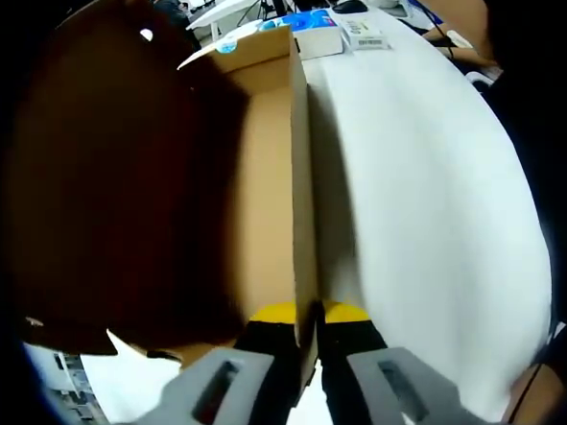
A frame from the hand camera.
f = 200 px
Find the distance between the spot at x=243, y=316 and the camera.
~6.5 inches
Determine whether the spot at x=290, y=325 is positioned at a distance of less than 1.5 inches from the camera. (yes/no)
no
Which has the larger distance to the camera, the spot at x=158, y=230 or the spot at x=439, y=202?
the spot at x=158, y=230
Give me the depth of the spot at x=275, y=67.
~7.9 inches
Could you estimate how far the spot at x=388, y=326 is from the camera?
~4.9 inches
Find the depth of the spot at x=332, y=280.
~6.0 inches
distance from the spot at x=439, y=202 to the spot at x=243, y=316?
~8.0 inches
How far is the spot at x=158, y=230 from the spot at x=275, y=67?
~8.9 inches
